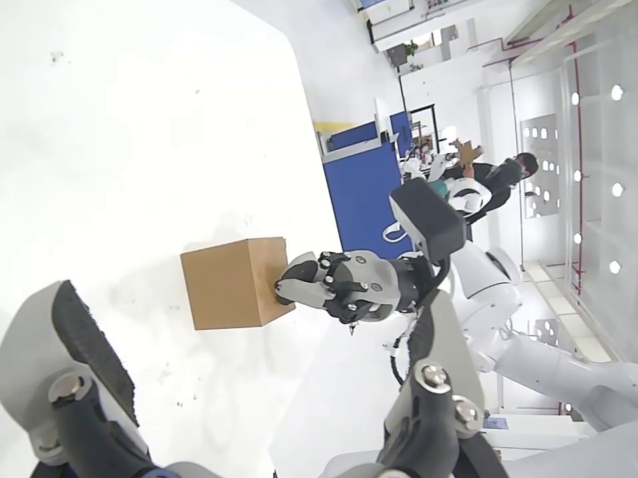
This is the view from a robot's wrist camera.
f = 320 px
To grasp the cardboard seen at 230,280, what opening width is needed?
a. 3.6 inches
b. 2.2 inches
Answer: a. 3.6 inches
